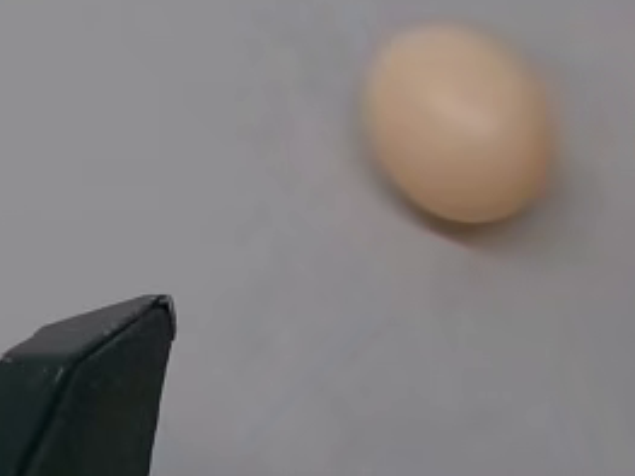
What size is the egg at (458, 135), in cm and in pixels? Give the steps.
Real size ≈ 4.4 cm
Edge pixels: (458, 27), (458, 221)
Apparent size = 221 - 27 = 194 px
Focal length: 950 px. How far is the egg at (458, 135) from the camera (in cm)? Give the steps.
Distance from the camera = focal length × real size / apparent size = 950 × 4.4 / 194 = 21.5 cm
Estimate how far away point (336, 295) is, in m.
0.216
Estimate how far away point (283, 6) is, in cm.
26.4
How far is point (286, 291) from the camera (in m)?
0.215
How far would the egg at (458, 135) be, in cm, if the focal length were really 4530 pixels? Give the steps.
Distance from the camera = focal length × real size / apparent size = 4530 × 4.4 / 194 = 102.7 cm
